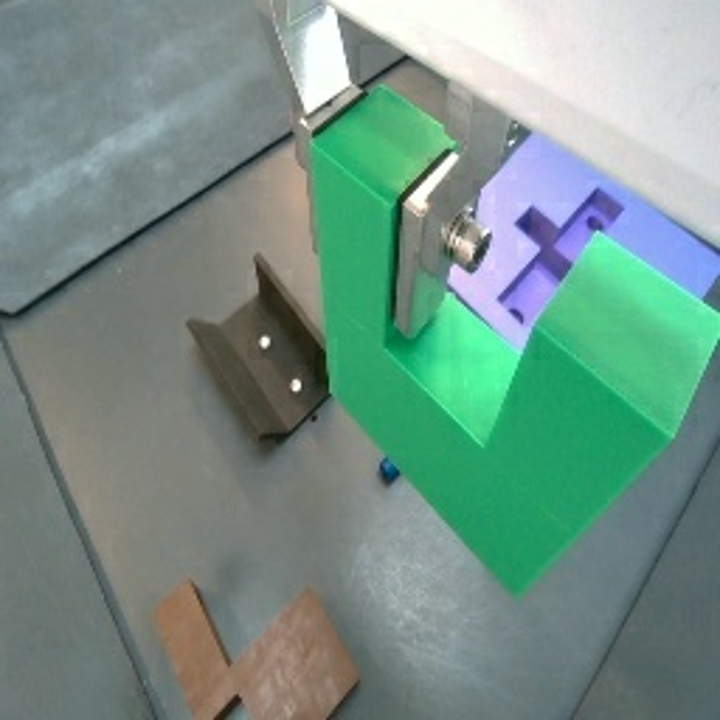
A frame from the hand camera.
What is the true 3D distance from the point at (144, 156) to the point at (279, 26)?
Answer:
0.462 m
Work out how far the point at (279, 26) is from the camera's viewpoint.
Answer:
0.113 m
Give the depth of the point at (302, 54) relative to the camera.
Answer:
0.120 m
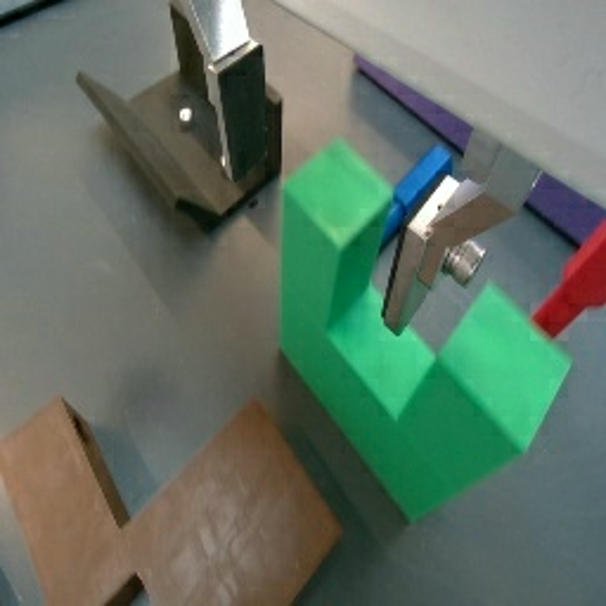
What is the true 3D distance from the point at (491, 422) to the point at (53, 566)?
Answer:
0.165 m
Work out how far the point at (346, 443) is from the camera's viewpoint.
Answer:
0.199 m
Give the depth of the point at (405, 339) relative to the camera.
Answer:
0.164 m
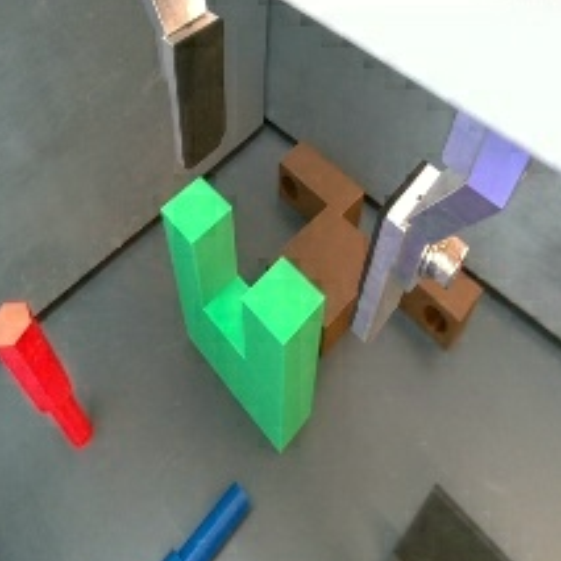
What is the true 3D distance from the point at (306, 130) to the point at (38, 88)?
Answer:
0.236 m
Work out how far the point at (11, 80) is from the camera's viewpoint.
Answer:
0.300 m
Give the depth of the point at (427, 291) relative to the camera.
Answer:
0.300 m
